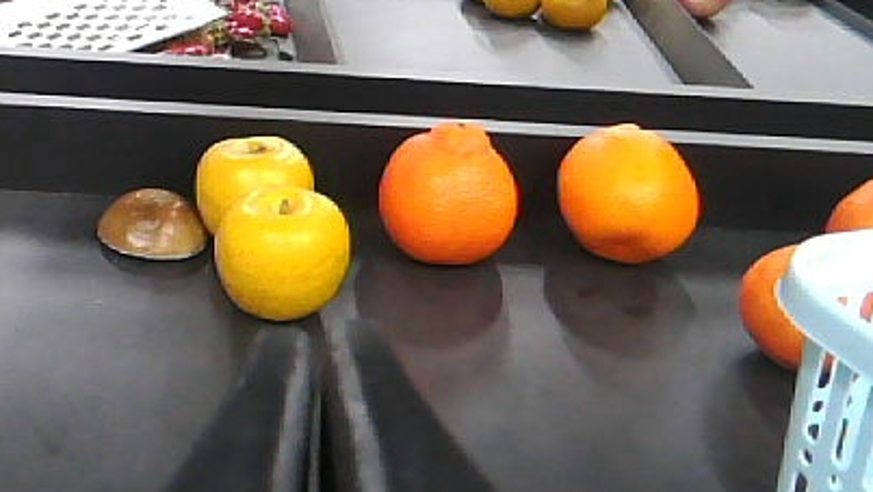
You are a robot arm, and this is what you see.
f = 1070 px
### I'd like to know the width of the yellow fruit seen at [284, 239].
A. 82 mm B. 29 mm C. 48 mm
A

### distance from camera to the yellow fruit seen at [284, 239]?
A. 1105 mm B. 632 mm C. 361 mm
B

